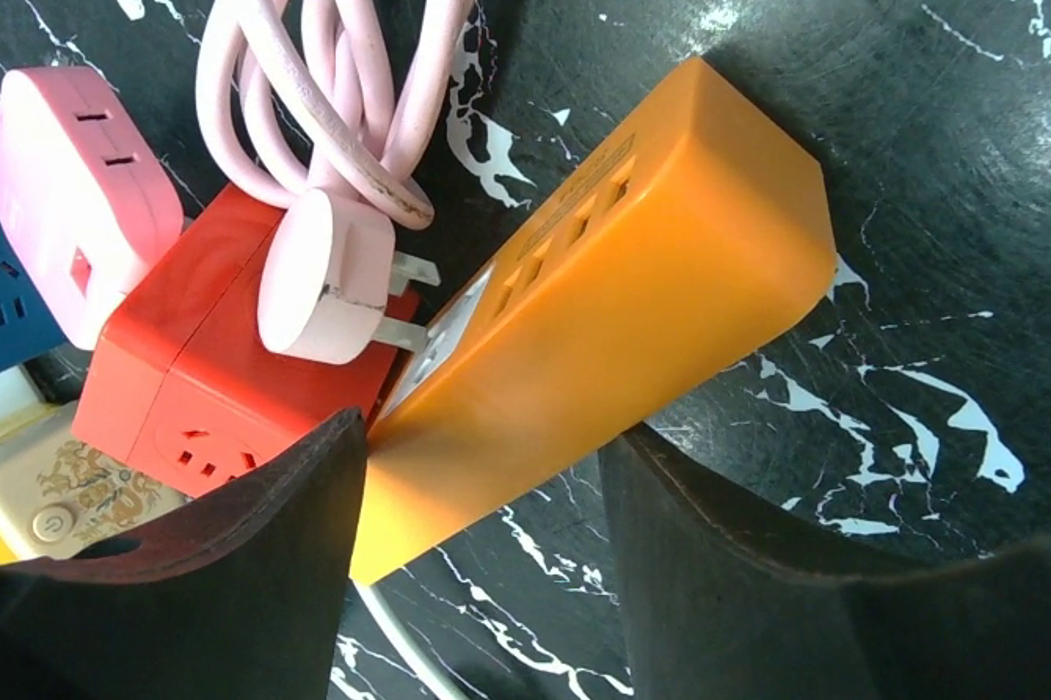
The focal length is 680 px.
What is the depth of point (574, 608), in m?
0.226
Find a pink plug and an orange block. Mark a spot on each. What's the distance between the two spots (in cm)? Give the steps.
Pink plug: at (334, 272), depth: about 13.6 cm
Orange block: at (196, 405), depth: about 14.9 cm
Gap in the image plane: about 4.4 cm
Depth gap = 14.9 - 13.6 = 1.3 cm
Straight-line distance = sqrt(gap in the image plane^2 + depth gap^2) = sqrt(4.4^2 + 1.3^2) = 4.6 cm
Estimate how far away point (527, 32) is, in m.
0.148
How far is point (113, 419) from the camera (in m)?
0.160
